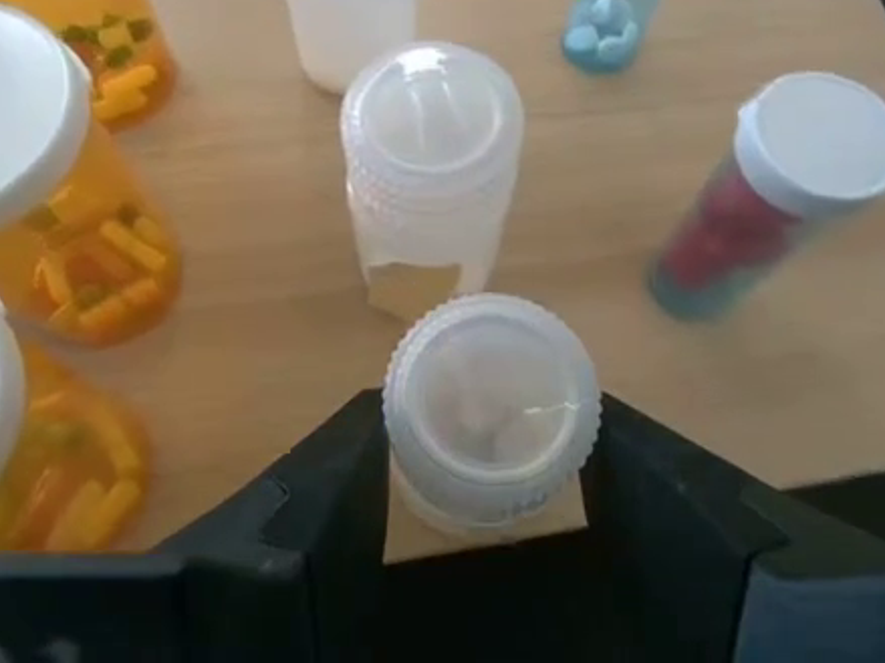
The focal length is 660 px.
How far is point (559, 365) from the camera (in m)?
0.095
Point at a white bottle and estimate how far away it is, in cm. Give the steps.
Pixel: (492, 391)
Endpoints: (471, 294), (513, 524)
Size in the image = √((513 - 471)² + (524 - 294)²) = 234 px
Physical size ≈ 3.4 cm
Depth = focal length · physical size / size in the image = 660 · 3.4 / 234 = 9.6 cm
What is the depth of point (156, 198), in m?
0.173
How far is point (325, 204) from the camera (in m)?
0.174
